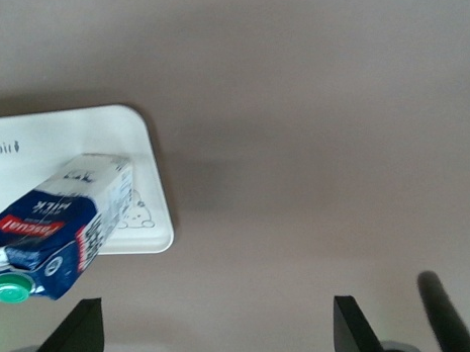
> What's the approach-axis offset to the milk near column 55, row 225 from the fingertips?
19.7 cm.
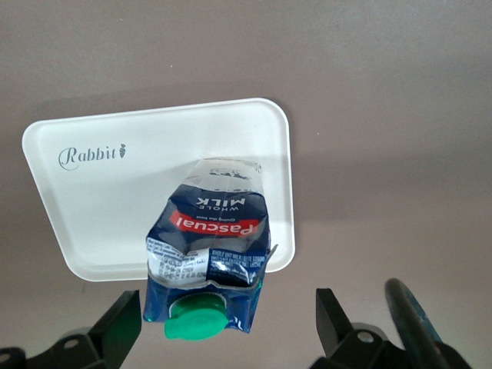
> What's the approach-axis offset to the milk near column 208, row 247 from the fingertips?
0.6 cm.
